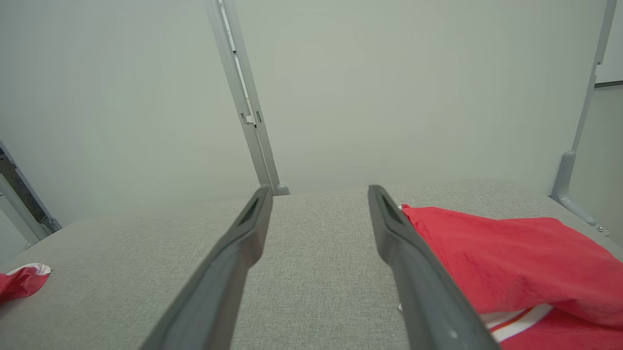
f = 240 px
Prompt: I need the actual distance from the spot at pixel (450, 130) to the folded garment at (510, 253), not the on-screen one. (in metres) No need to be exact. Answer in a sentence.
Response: The spot at pixel (450, 130) and the folded garment at (510, 253) sit about 0.59 m from each other.

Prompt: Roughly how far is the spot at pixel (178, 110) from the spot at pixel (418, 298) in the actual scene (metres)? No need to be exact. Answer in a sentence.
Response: Measured in 3D, the distance from the spot at pixel (178, 110) to the spot at pixel (418, 298) is 0.89 m.

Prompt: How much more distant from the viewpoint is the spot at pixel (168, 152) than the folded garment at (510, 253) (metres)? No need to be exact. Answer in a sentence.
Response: The depth gap between the folded garment at (510, 253) and the farther spot at pixel (168, 152) is 0.62 m.

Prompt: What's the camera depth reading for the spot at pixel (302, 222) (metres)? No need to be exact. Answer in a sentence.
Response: The range from the camera to the spot at pixel (302, 222) is 0.40 m.

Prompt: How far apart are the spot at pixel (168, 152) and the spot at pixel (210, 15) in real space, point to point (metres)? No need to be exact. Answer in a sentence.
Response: A straight line from the spot at pixel (168, 152) to the spot at pixel (210, 15) would be 0.47 m long.

